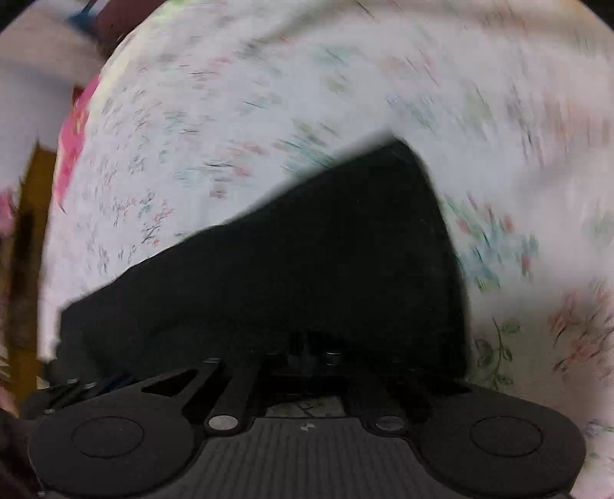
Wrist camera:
Input: Depth to the point at column 202, row 66, please. Measure in centimetres. Roughly is fine. Just the number.
Output: 26
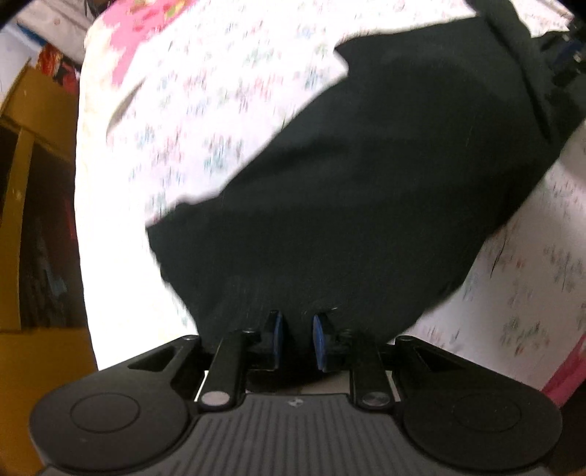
Input: Depth to the point at column 145, row 218, please. Measure in centimetres. Roughly is fine. Just the number.
Output: 24
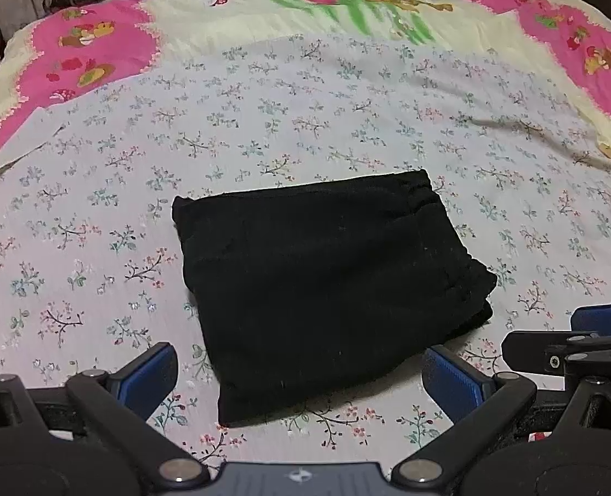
Input: Depth to the point at column 433, row 428, please. Measure in centimetres. Roughly is fine. Just the number.
Output: 30
